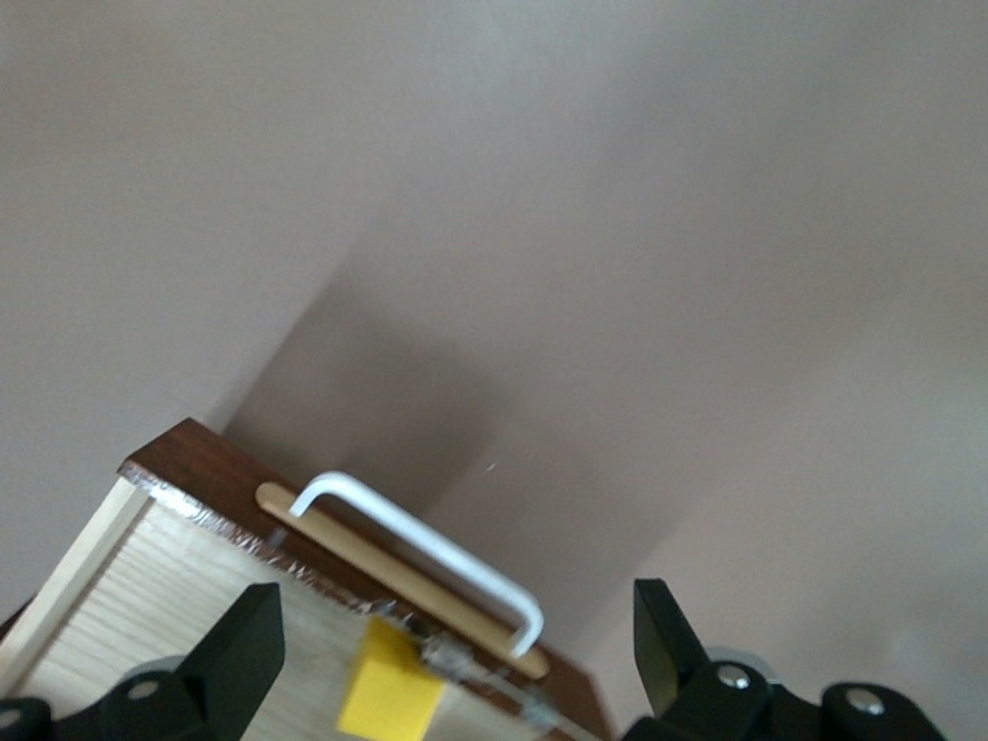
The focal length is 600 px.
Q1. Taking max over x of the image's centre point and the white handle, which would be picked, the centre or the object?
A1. the centre

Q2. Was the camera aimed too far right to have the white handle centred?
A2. yes

